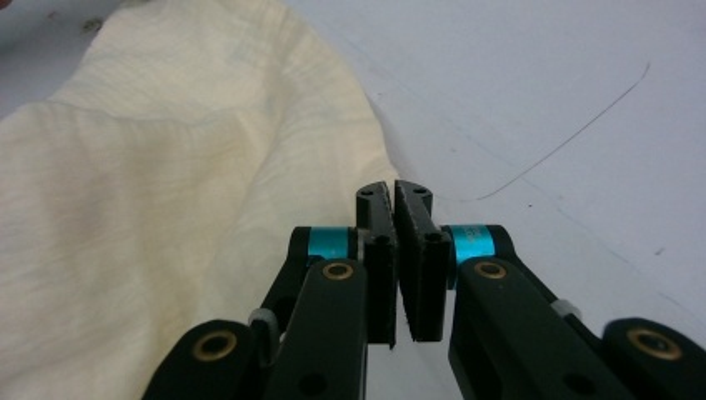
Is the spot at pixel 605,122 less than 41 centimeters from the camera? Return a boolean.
True
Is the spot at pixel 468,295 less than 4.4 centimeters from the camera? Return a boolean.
False
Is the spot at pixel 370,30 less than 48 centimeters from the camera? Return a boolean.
True
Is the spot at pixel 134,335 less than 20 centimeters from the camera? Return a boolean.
True
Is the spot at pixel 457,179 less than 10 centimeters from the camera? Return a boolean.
False
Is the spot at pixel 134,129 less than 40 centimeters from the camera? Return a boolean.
True
